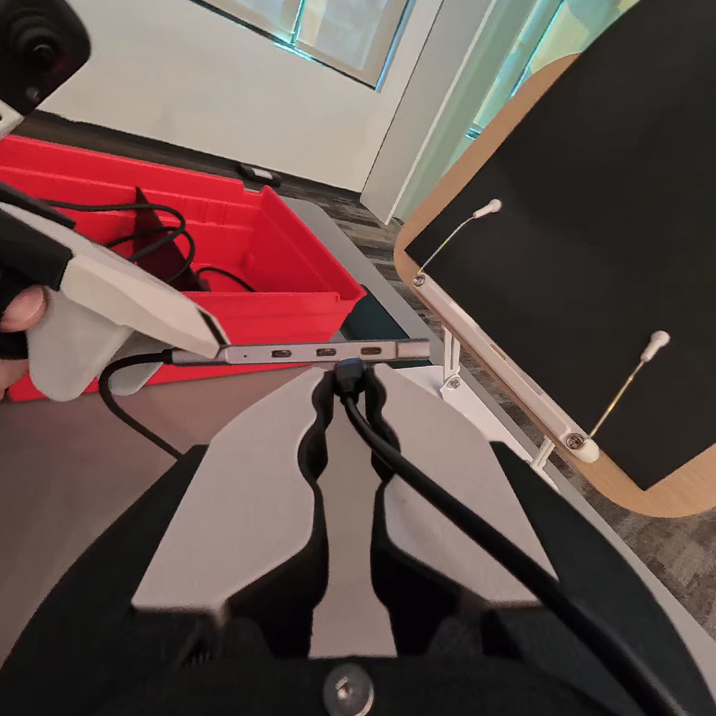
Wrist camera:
Give me the difference in range between point column 609, row 234 and point column 322, row 635, the first being farther.
[1] 7.5 cm
[2] 5.0 cm
[3] 11.3 cm
1

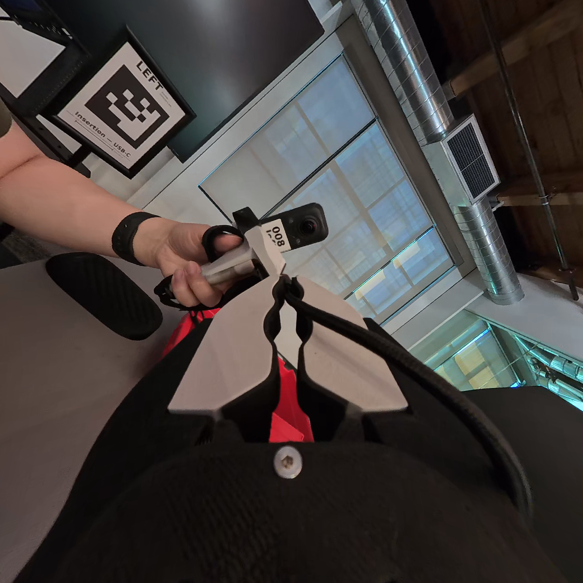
Give me the difference in range between point column 189, row 152 and point column 157, row 377, the first being farther.
[1] 248.7 cm
[2] 119.4 cm
2

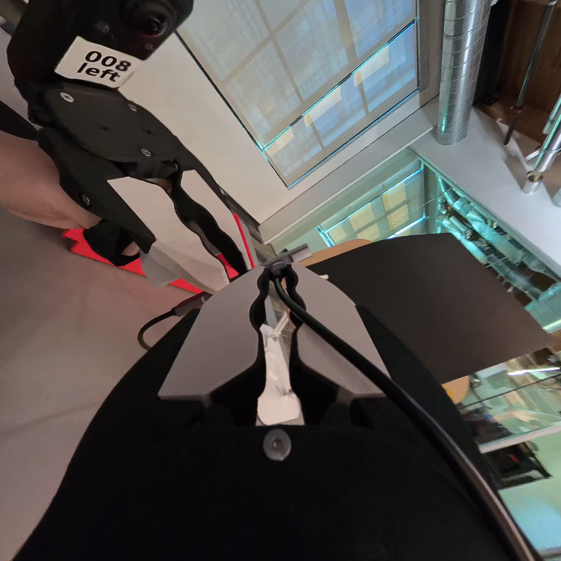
Give me the difference in range between point column 340, row 92 and point column 429, row 236, the first being farther.
[1] 142.3 cm
[2] 222.4 cm
2

